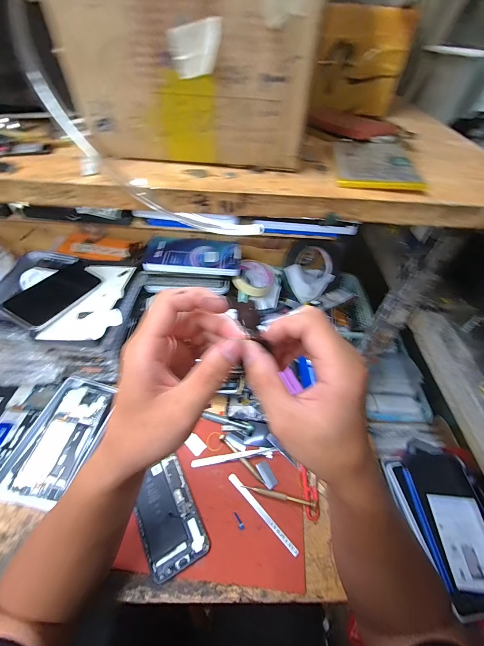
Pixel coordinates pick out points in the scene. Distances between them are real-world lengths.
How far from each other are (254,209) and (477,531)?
508mm

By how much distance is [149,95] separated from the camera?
197 millimetres

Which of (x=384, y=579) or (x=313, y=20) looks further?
(x=384, y=579)

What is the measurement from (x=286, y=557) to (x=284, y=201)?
1.398ft

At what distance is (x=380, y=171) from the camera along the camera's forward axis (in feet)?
0.73

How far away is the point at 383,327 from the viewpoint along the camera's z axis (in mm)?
420

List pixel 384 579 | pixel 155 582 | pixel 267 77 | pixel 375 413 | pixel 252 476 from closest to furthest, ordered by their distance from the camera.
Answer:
pixel 267 77
pixel 384 579
pixel 155 582
pixel 252 476
pixel 375 413

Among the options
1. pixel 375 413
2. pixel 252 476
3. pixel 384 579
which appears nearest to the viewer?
pixel 384 579

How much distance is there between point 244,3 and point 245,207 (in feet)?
0.35

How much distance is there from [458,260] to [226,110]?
36.8 centimetres

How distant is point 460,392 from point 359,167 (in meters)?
0.26

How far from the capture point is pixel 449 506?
40.0 cm

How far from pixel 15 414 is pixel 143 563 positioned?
0.970 feet

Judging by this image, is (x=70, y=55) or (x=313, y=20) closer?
(x=313, y=20)

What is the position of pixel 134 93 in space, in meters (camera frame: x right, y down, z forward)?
(-0.075, -0.159, 0.196)

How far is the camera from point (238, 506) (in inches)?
15.82

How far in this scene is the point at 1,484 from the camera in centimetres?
37.9

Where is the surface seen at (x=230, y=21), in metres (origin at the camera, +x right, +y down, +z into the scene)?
(-0.007, -0.176, 0.165)

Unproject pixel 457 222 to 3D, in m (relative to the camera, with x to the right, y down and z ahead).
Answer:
(0.166, -0.078, 0.218)

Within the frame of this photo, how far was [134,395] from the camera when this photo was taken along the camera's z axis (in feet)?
0.61

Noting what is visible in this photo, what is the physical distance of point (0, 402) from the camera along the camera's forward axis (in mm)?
475

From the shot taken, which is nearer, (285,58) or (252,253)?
(285,58)

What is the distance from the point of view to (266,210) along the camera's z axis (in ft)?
0.70
